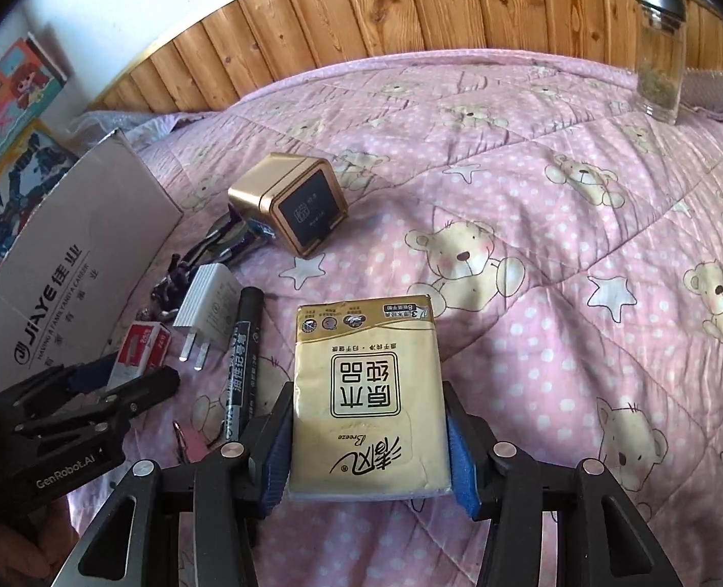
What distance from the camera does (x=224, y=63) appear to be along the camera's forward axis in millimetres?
431

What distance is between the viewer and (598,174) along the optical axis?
0.162 meters

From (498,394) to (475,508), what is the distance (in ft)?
0.191

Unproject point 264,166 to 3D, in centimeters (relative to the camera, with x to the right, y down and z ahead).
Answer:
(-6.0, -8.0, 17.9)

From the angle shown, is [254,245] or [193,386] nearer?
[193,386]

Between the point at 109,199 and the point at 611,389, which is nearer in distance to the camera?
the point at 611,389

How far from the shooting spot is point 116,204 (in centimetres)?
20.0

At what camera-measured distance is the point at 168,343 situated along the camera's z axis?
176 mm

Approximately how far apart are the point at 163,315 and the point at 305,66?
465 mm

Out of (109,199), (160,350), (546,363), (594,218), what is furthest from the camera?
(109,199)

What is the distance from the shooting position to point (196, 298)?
15.3 centimetres

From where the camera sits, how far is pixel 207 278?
0.160 metres

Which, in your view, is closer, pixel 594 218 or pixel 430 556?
pixel 430 556

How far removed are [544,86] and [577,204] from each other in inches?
9.24

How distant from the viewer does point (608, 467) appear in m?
0.075

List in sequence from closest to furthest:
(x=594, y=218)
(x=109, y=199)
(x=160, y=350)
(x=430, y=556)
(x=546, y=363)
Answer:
(x=430, y=556)
(x=546, y=363)
(x=594, y=218)
(x=160, y=350)
(x=109, y=199)

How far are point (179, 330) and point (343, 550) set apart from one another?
0.135 metres

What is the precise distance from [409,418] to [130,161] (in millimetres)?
291

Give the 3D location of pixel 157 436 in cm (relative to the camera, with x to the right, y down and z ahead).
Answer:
(-11.9, 8.1, 14.0)

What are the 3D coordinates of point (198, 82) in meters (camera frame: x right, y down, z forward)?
(-0.334, -0.440, 0.473)

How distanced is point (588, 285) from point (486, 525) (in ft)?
0.381

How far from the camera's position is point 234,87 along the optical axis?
1.578ft

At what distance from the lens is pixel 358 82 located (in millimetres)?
368
